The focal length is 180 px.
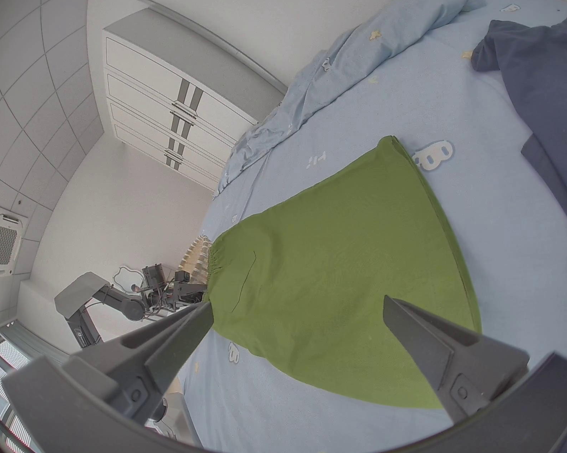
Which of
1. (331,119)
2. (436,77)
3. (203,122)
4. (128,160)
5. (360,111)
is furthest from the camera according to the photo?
(128,160)

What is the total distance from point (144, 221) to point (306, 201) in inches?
122.94

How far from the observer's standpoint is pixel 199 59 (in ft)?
3.242

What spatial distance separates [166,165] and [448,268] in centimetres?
285.4

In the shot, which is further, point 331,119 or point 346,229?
point 331,119

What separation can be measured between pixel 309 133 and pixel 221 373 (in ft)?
1.949

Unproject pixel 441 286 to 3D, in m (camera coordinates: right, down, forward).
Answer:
(0.113, 0.046, 0.103)

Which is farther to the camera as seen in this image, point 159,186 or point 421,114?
point 159,186

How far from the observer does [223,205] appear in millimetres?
931

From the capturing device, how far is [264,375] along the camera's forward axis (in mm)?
223

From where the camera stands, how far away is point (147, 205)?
7.924ft

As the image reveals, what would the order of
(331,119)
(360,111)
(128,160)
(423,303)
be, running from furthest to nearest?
1. (128,160)
2. (331,119)
3. (360,111)
4. (423,303)

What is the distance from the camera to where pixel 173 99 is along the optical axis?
115.7 centimetres

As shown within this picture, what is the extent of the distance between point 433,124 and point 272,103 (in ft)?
4.907

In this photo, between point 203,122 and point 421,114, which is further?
point 203,122

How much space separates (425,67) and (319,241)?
0.352 m

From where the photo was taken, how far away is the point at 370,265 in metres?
0.164

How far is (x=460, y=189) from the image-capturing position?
124 mm

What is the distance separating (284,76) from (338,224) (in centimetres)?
166.5

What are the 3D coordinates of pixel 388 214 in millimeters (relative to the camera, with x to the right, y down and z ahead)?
(107, -11, 170)

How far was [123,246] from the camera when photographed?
2.503m

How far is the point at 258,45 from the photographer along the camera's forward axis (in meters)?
1.057

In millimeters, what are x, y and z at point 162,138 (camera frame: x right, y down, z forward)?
(-1317, -920, 1657)
